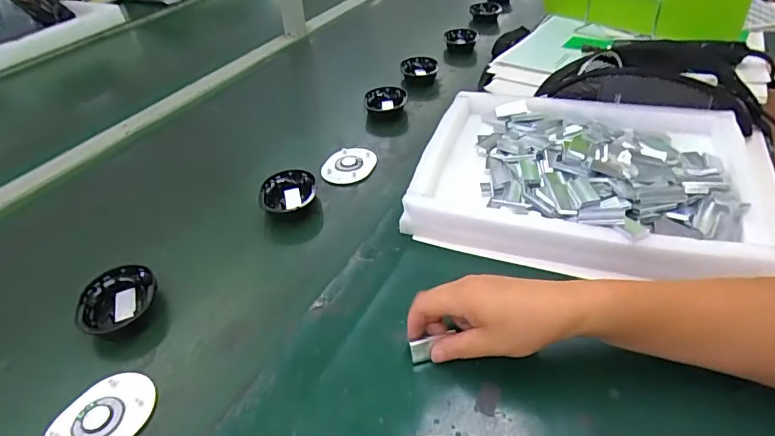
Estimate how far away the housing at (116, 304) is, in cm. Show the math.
Edge pixels: (75, 320), (156, 279)
Real size: about 9.4 cm
Apparent size = sqrt((156 - 75)^2 + (320 - 279)^2) = 91 px
Focal length: about 470 px
Distance = focal length * real size / apparent size = 470 * 9.4 / 91 = 48.5 cm
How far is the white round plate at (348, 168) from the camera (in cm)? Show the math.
Edge pixels: (321, 168), (376, 164)
Real size: about 7.9 cm
Apparent size = sqrt((376 - 321)^2 + (168 - 164)^2) = 55 px
Distance = focal length * real size / apparent size = 470 * 7.9 / 55 = 67.5 cm
